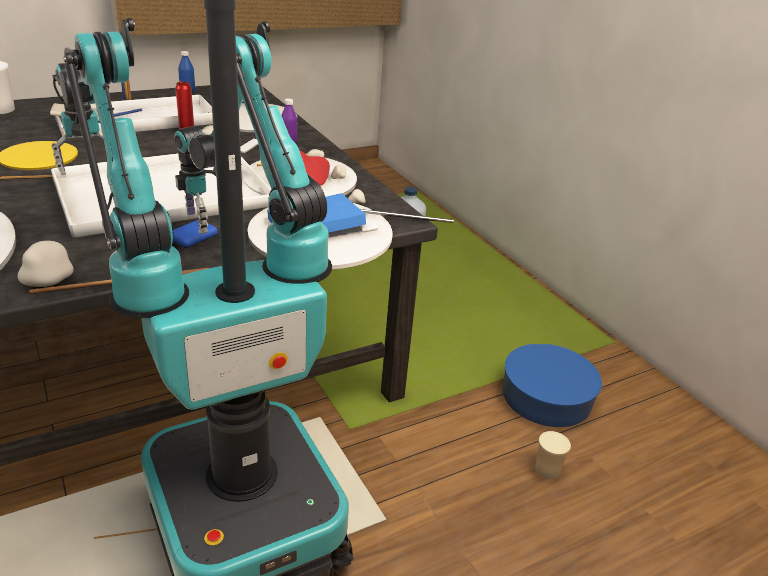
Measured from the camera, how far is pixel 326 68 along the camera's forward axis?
418.8 centimetres

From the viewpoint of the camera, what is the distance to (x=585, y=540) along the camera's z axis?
2.099 m

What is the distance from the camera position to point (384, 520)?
210.5 cm

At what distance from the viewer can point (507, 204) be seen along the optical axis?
11.558 ft

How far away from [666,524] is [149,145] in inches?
88.63

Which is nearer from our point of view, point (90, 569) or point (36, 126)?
point (90, 569)

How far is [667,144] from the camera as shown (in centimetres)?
259.2

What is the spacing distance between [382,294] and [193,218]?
1.249 m

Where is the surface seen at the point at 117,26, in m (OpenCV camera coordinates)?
(-1.311, -1.287, 3.368)

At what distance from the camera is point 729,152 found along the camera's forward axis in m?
2.374

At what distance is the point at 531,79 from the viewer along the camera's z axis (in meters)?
3.175

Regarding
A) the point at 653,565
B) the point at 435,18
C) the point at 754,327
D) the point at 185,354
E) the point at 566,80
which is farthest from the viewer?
the point at 435,18

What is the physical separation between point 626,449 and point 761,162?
3.550 feet

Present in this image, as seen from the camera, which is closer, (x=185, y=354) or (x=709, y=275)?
(x=185, y=354)

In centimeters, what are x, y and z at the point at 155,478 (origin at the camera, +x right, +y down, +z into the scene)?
(-62.9, 52.5, 188.5)

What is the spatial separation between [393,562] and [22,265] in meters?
1.294

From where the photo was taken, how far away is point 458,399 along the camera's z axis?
261.2 centimetres

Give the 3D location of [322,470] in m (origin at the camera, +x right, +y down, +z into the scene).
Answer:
(-0.175, 0.520, 1.950)

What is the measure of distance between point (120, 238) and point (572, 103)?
2.203m

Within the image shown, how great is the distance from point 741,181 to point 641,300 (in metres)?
0.674

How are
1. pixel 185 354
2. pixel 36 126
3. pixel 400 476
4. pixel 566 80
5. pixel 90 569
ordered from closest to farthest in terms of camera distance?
pixel 185 354 < pixel 90 569 < pixel 400 476 < pixel 36 126 < pixel 566 80

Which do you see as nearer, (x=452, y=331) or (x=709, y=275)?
(x=709, y=275)

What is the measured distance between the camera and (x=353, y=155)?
4.558m
